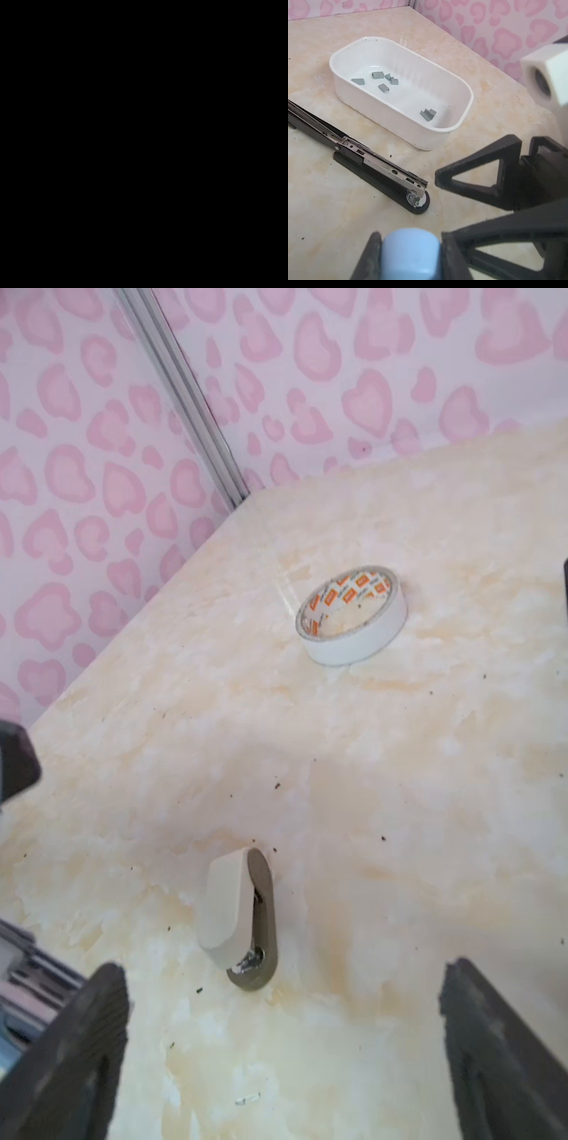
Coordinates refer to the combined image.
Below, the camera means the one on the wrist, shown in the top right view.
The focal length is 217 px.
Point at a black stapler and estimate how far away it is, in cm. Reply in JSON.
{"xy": [343, 143], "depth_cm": 31.0}
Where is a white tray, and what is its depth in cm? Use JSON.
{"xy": [403, 129], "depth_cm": 34.8}
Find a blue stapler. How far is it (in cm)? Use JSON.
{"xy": [410, 266], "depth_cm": 7.4}
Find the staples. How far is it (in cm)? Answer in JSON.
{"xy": [377, 74], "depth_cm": 45.8}
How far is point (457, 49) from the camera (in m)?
0.651
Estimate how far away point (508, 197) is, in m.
0.197
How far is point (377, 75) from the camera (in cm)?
45.8
